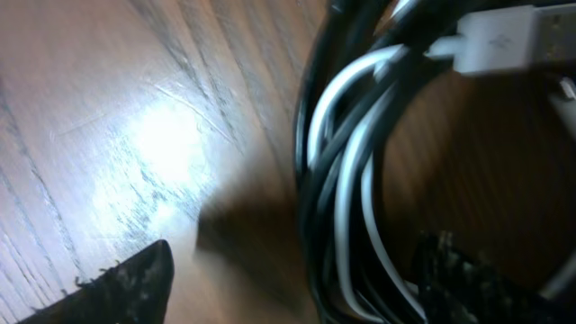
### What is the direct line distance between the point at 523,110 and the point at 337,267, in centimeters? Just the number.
7.8

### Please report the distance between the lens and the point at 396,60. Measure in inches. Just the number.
2.9

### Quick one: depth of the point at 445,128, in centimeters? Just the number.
9.6

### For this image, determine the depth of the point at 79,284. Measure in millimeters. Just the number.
119

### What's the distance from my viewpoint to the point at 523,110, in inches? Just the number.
3.6

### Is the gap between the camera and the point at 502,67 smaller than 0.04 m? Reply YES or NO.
NO

